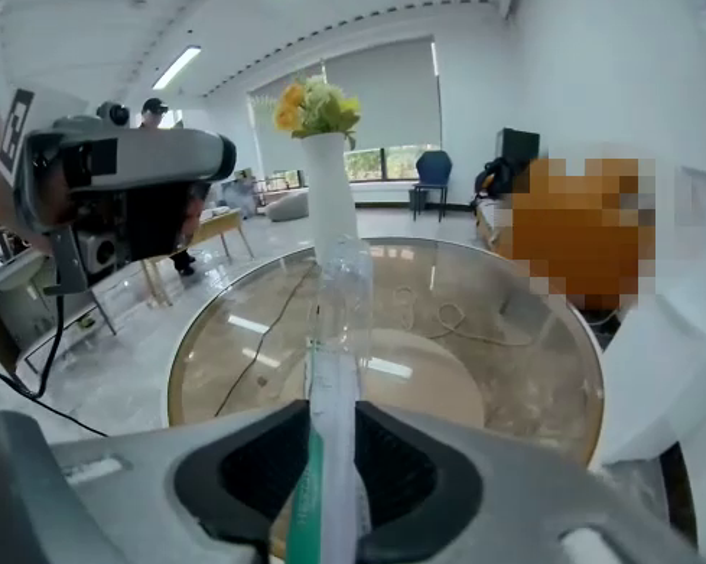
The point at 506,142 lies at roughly 198.0 cm from the camera.
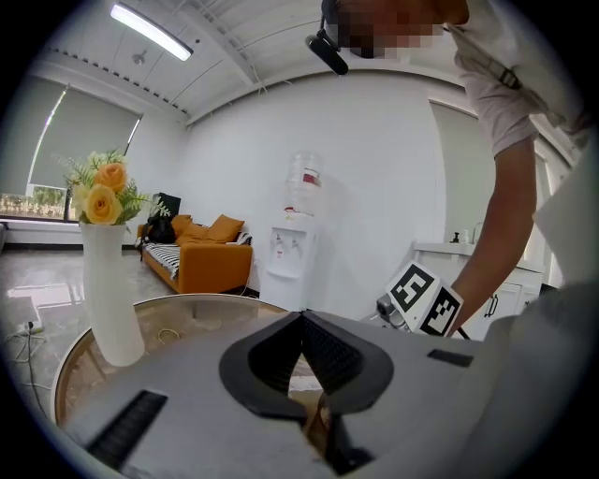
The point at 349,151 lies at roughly 111.6 cm from the camera.
